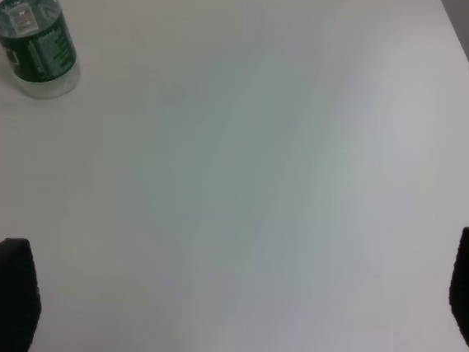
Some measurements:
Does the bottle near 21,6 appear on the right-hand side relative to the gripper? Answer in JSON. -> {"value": false}
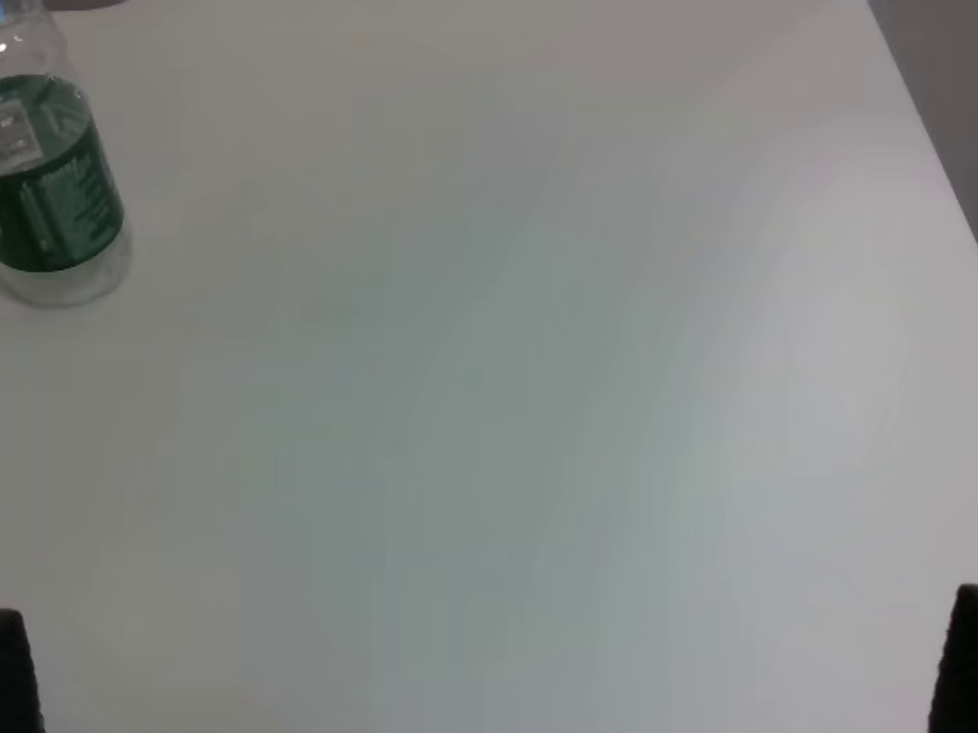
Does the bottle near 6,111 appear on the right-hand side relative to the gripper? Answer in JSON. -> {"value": false}
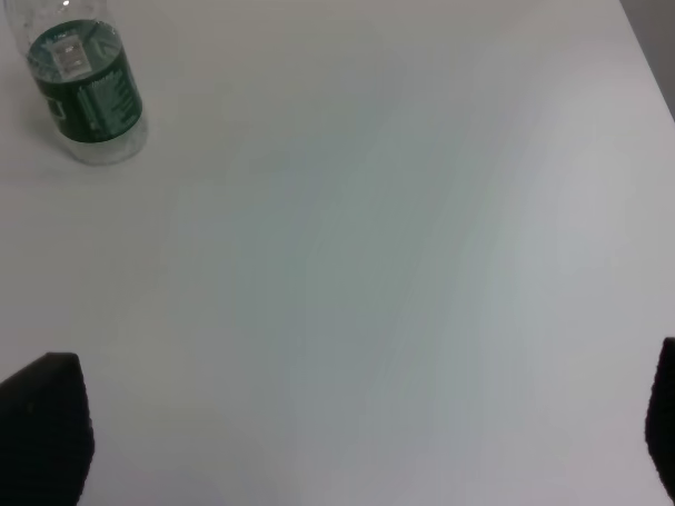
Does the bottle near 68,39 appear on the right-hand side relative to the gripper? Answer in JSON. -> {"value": false}
